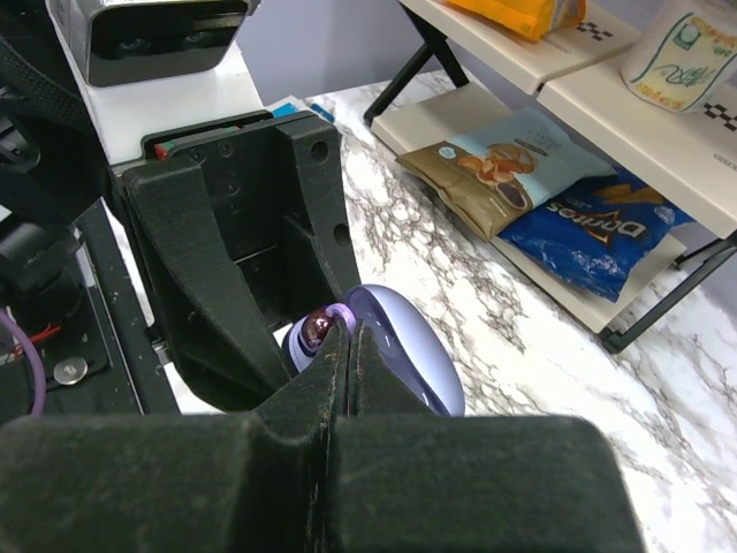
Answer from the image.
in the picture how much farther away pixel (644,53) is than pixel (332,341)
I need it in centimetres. 34.9 centimeters
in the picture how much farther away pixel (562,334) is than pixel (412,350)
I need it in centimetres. 42.8 centimeters
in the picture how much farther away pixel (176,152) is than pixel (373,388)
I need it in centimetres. 4.9 centimeters
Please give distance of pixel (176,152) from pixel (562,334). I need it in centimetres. 54.2 centimeters
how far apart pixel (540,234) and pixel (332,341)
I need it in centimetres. 51.8 centimeters
